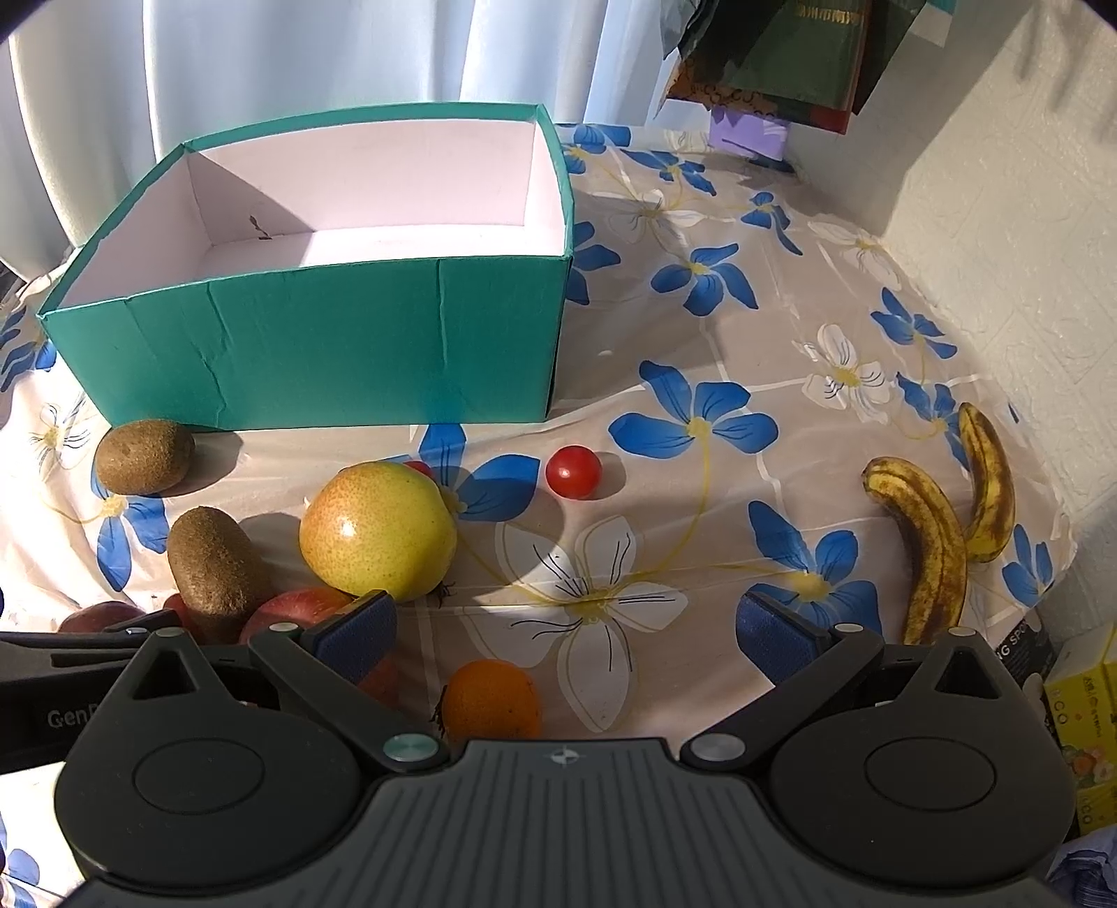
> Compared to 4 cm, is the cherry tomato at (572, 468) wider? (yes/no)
No
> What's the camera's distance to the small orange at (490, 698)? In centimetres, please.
It's 17.5 cm away.
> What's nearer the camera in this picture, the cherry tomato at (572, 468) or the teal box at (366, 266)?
It looks like the teal box is nearer.
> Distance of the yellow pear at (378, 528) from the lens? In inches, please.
I'd say 7.0 in.
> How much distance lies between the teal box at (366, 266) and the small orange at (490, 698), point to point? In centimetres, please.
About 16.9 cm, straight-line.
